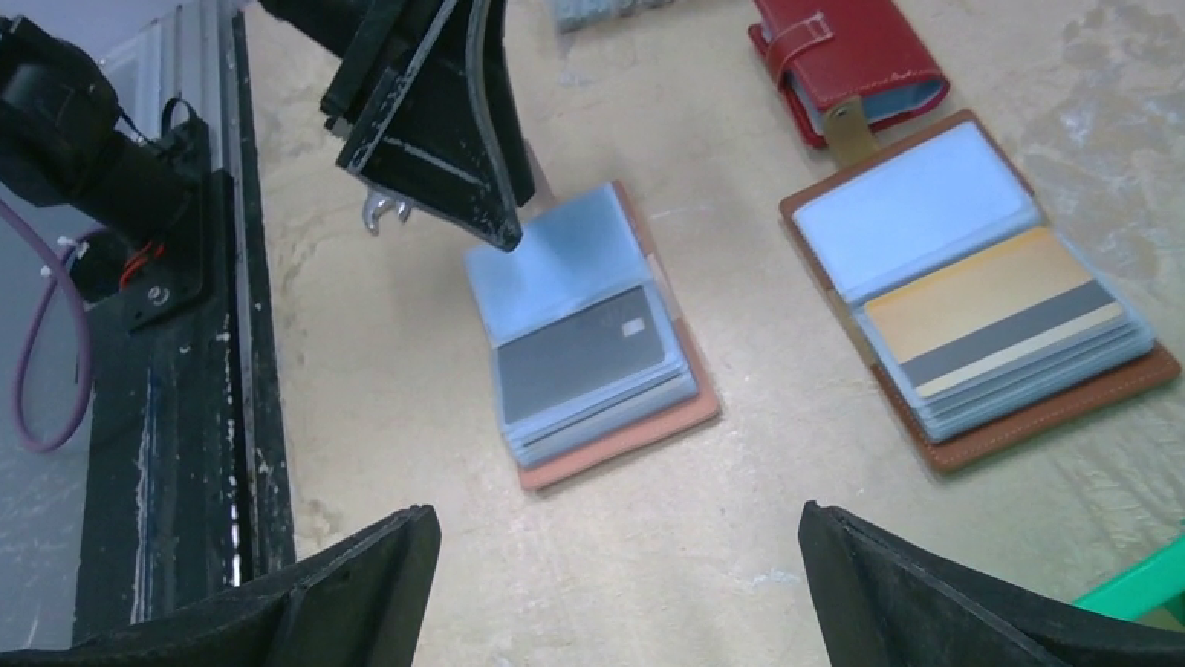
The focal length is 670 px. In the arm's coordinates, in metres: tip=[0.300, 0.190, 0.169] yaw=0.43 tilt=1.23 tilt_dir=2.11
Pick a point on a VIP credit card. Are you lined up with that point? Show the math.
VIP credit card: at (986, 312)
Where the gripper would land if it went straight down: (731, 573)
Offset right in the picture ≈ 0.118 m
Offset up in the picture ≈ 0.101 m
Picture right, in the arm's axes = (cos(yaw), sin(yaw)) = (cos(0.43), sin(0.43)) = (0.909, 0.417)
Picture up, in the arm's axes = (-sin(yaw), cos(yaw)) = (-0.417, 0.909)
Move = offset right * picture right + offset up * picture up = 0.118 * (0.909, 0.417) + 0.101 * (-0.417, 0.909) = (0.065, 0.141) m
New position = tip + move = (0.300, 0.190) + (0.065, 0.141) = (0.365, 0.331) m
Length of the move = sqrt(0.065^2 + 0.141^2) = 0.155 m
Lined up (within 0.02 m)? 0.155 >= 0.02, so no
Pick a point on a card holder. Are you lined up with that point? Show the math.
Card holder: at (1144, 374)
Where the gripper would land if it went straight down: (731, 573)
Offset right in the picture ≈ 0.172 m
Offset up in the picture ≈ 0.070 m
Picture right, in the arm's axes = (cos(yaw), sin(yaw)) = (cos(0.43), sin(0.43)) = (0.909, 0.417)
Picture up, in the arm's axes = (-sin(yaw), cos(yaw)) = (-0.417, 0.909)
Move = offset right * picture right + offset up * picture up = 0.172 * (0.909, 0.417) + 0.070 * (-0.417, 0.909) = (0.127, 0.135) m
New position = tip + move = (0.300, 0.190) + (0.127, 0.135) = (0.427, 0.325) m
Length of the move = sqrt(0.127^2 + 0.135^2) = 0.185 m
Lined up (within 0.02 m)? 0.185 >= 0.02, so no
